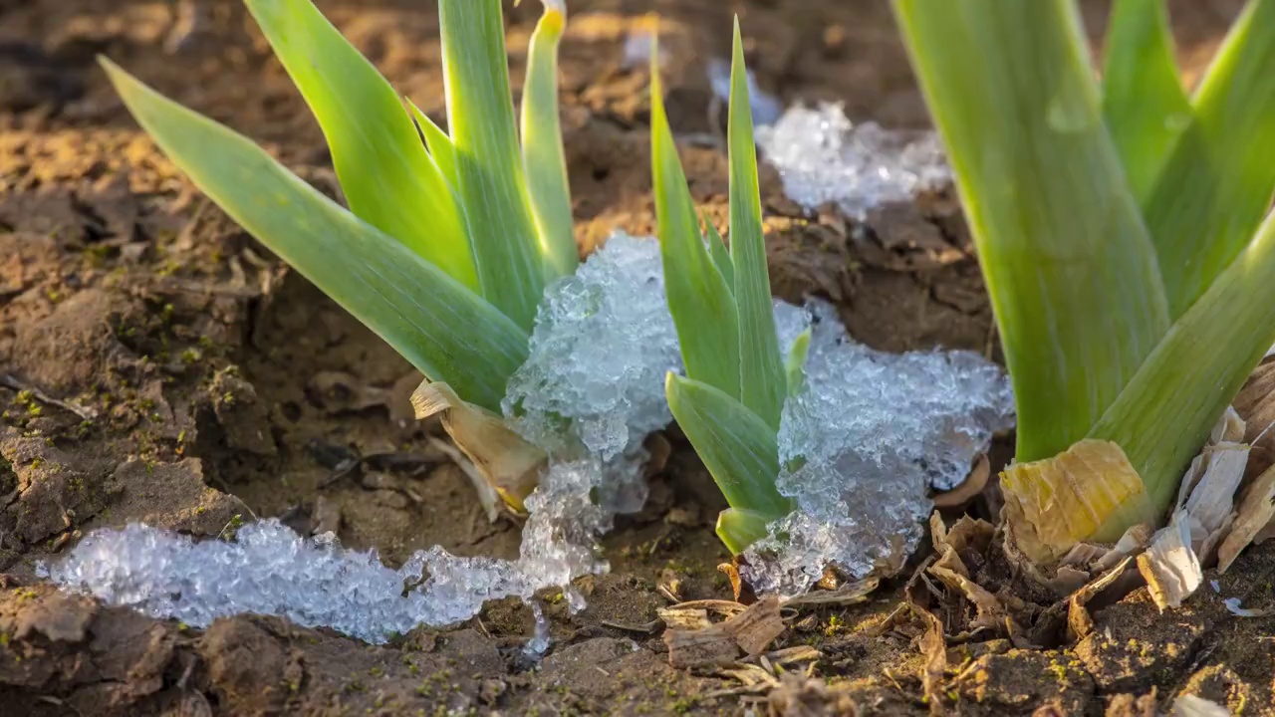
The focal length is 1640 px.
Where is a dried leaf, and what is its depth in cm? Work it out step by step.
Pixel: (1073, 500)
Edge pixels: (1005, 520), (1140, 479)
Span in pixels = sqrt((1140 - 1005)**2 + (520 - 479)**2) = 141 px
Actual span ~ 2.5 cm
Depth = focal length * actual span / span in pixels = 1640 * 2.5 / 141 = 29.1 cm
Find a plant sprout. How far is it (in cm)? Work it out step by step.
Pixel: (727, 322)
Edge pixels: (734, 23), (746, 544)
Span in pixels = sqrt((746 - 734)**2 + (544 - 23)**2) = 521 px
Actual span ~ 9.8 cm
Depth = focal length * actual span / span in pixels = 1640 * 9.8 / 521 = 30.8 cm
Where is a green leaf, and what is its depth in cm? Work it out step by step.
Pixel: (340, 250)
Edge pixels: (103, 63), (508, 376)
Span in pixels = sqrt((508 - 103)**2 + (376 - 63)**2) = 512 px
Actual span ~ 9.5 cm
Depth = focal length * actual span / span in pixels = 1640 * 9.5 / 512 = 30.4 cm
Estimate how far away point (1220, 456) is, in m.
0.295
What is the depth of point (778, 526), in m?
0.319
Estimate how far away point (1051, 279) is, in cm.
27.0
